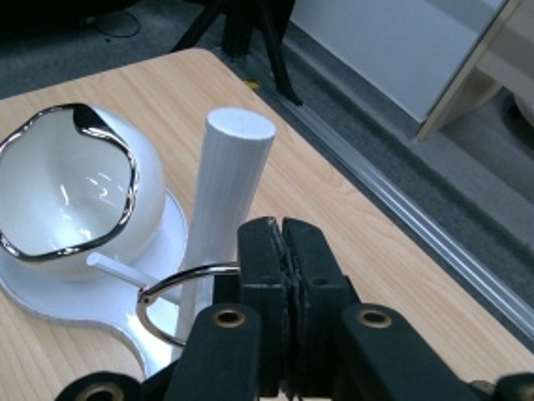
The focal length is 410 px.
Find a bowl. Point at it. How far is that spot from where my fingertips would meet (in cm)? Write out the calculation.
Where the fingertips would meet: at (272, 249), depth ~ 11.2 cm
Bowl: at (76, 179), depth ~ 35.7 cm
Forward = object depth - fingertip depth = 35.7 - 11.2 = 24.5 cm
Right of the fingertips ~ -15.2 cm
Down from the fingertips ~ -4.7 cm
Distance = sqrt(forward**2 + right**2 + down**2) = sqrt(24.5**2 + (-15.2)**2 + (-4.7)**2) = 29.2 cm
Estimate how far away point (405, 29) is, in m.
1.364
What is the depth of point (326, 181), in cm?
47.9
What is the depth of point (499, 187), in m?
1.458
